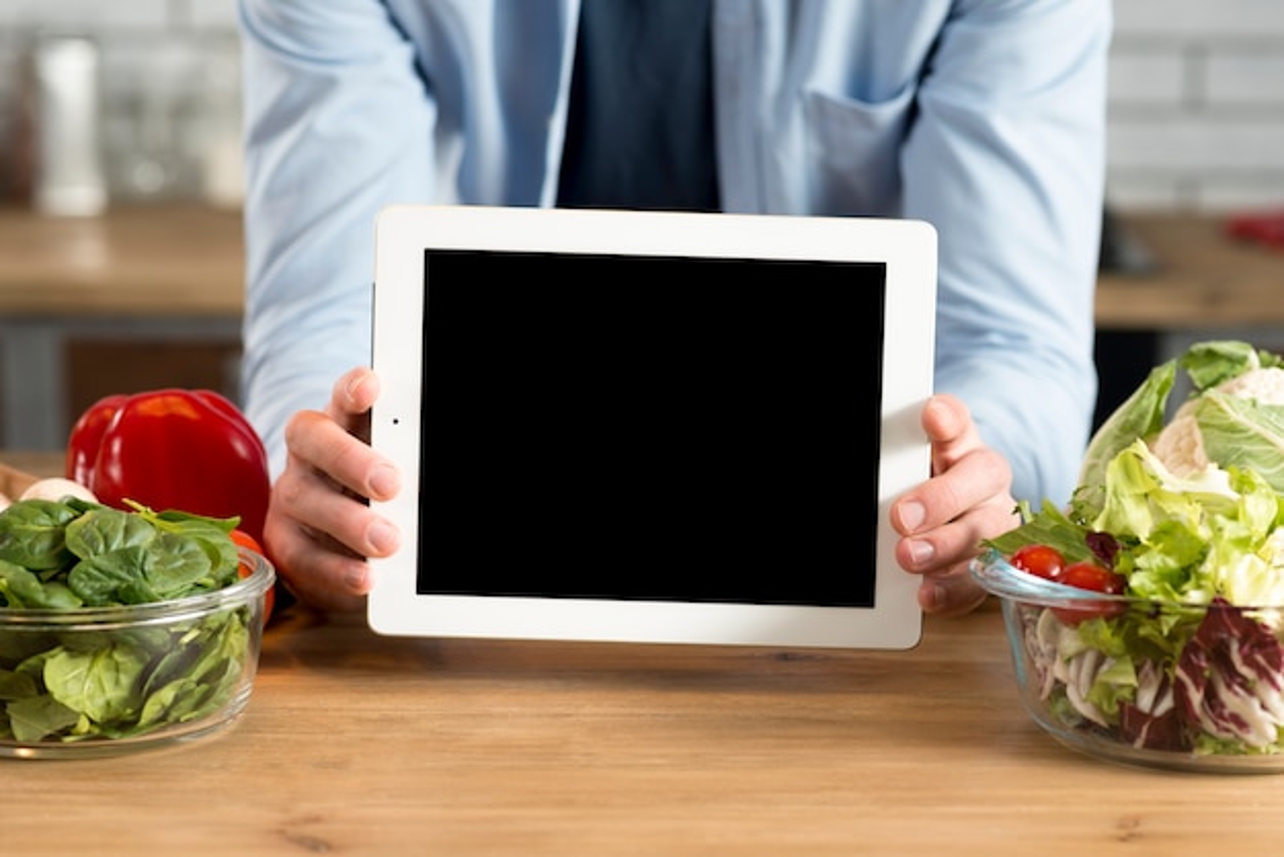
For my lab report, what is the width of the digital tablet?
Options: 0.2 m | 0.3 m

0.2 m

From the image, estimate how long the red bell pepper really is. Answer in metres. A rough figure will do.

0.1 m.

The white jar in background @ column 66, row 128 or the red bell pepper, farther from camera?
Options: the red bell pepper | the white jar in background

the white jar in background

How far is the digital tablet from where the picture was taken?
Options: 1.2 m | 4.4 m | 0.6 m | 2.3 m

1.2 m

